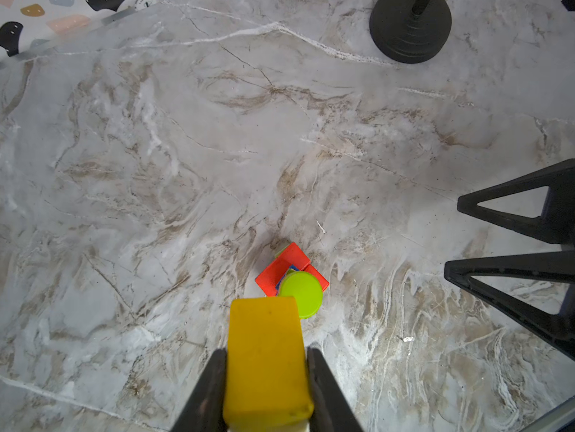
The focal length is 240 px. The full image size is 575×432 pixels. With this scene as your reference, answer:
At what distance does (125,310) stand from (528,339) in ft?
1.659

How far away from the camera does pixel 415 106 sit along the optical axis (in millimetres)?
367

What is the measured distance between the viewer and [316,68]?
0.368m

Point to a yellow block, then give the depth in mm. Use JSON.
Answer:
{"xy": [264, 333], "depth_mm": 94}

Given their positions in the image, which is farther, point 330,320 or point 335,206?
point 335,206

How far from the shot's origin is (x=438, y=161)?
1.159ft

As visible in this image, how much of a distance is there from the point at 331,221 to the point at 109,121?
0.337 m

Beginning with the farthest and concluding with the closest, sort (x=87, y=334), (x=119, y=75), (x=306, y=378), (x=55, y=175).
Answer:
(x=119, y=75) → (x=55, y=175) → (x=87, y=334) → (x=306, y=378)

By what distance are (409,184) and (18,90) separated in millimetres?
566

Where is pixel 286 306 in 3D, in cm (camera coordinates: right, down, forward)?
(-0.1, 3.7, 10.4)

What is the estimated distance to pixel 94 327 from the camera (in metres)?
0.281

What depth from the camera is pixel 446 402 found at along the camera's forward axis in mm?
297

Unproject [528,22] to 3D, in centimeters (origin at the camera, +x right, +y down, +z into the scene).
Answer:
(35.9, -27.0, 40.5)

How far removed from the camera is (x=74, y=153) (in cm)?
31.8

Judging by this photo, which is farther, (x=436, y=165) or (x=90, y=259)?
(x=436, y=165)

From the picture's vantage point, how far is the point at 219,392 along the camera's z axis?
0.072 m

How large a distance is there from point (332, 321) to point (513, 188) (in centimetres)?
21.6

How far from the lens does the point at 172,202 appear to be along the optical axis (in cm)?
31.6

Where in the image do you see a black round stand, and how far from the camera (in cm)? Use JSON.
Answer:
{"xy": [410, 30], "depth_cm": 36.8}
